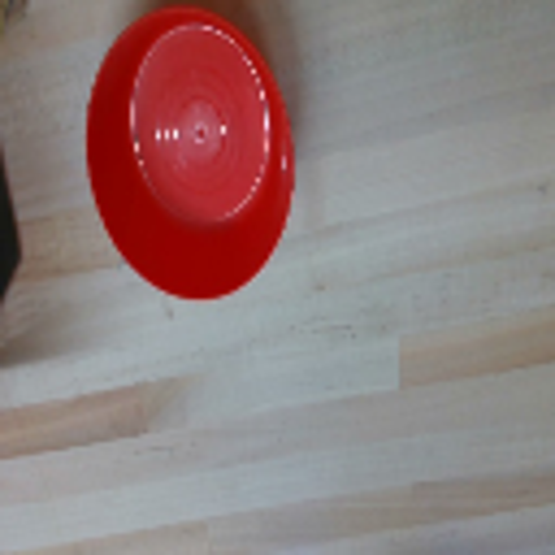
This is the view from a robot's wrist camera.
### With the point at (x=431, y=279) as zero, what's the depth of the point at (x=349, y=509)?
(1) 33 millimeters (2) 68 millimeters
2

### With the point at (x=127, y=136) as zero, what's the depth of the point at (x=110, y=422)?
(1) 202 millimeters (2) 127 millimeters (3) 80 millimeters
3

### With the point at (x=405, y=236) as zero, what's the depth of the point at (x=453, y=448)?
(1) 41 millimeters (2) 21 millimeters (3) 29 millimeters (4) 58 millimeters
4

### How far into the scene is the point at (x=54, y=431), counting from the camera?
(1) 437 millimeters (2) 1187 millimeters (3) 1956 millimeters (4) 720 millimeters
1

